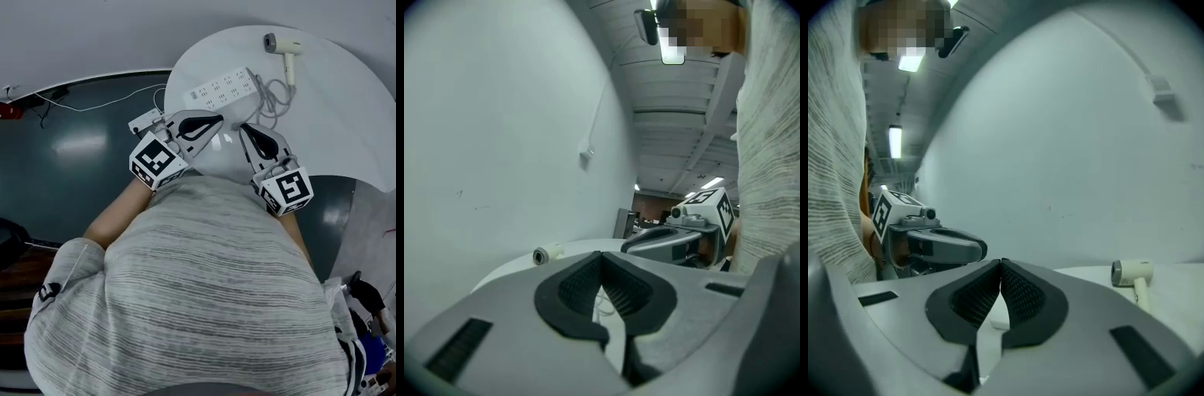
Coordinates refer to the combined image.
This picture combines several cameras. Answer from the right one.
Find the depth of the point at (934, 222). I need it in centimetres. Estimated at 18.6 cm.
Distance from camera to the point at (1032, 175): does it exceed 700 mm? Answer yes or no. No
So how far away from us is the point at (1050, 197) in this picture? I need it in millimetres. Close to 472 mm.
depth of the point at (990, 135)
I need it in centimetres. Close to 67.6 cm.
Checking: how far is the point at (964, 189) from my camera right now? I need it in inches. The depth is 36.7 in.
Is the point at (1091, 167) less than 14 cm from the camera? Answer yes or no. No
